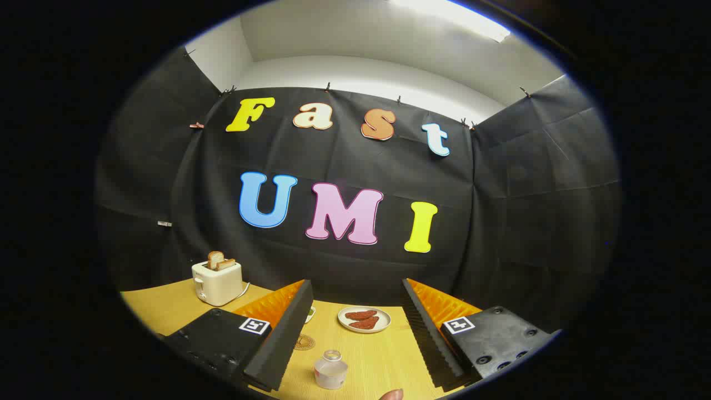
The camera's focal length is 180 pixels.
(1) In terms of distance to the camera, which is greater: the spot at pixel <286, 153> or the spot at pixel <455, 92>?
Solution: spot at pixel <455, 92>
(2) Camera distance of the spot at pixel <333, 262>? (in centimetres) Leave out the unit.
Solution: 79.7
(3) From where this photo was taken, how far away is the spot at pixel <380, 229>? (in centimetres) Leave out the unit.
Solution: 84.5
(4) Is it the spot at pixel <425, 153> or the spot at pixel <274, 226> that's closer to the camera?
Solution: spot at pixel <274, 226>
(5) distance camera the spot at pixel <441, 249>
(in centimetres) Leave out the unit.
Solution: 86.5
(6) Please estimate how far the spot at pixel <455, 92> lies from the spot at pixel <380, 229>. (in centimetres) Leave out the unit.
Solution: 180.6
